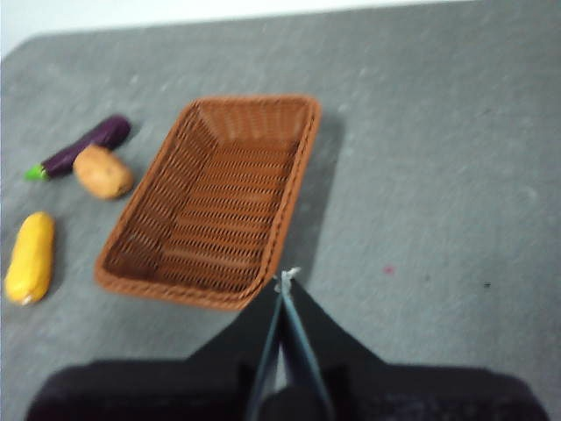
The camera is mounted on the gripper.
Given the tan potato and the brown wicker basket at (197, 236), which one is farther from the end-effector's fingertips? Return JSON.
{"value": "tan potato"}
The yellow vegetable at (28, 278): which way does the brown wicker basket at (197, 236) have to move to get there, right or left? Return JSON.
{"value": "left"}
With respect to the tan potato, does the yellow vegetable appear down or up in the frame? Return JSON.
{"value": "down"}
